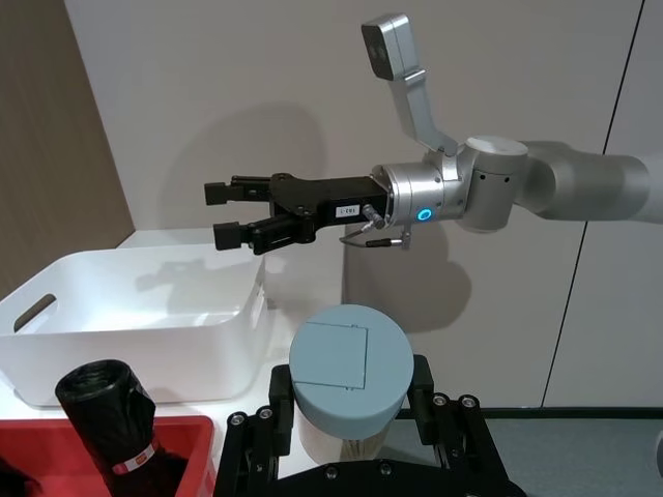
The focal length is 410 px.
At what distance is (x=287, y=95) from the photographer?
2.571ft

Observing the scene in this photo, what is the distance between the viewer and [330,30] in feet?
2.396

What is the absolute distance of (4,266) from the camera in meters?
0.595

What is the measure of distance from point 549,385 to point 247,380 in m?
0.994

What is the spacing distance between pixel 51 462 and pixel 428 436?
399 mm

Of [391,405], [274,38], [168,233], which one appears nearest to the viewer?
[391,405]

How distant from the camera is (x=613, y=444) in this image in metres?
1.140

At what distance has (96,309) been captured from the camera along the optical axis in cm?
60.3

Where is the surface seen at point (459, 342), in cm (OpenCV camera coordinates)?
(32.8, 25.8, 106.6)

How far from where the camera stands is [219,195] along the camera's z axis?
35.9 centimetres

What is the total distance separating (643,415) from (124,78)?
159.3 cm

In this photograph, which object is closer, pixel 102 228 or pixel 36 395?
pixel 36 395

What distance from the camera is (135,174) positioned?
33.91 inches

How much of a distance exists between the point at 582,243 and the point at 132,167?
1014mm

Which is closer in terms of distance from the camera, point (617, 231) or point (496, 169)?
point (496, 169)

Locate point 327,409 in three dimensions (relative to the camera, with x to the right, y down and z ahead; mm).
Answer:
(-2, 64, 157)

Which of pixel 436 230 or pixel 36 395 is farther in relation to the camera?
pixel 436 230

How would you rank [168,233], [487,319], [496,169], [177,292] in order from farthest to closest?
[487,319] > [168,233] > [177,292] > [496,169]

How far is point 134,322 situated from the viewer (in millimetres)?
604

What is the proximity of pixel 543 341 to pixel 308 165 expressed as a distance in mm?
761

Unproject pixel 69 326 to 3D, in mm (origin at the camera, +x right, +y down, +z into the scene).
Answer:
(-370, 117, 567)

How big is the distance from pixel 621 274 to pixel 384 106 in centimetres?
70.6

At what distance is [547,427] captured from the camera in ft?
3.920
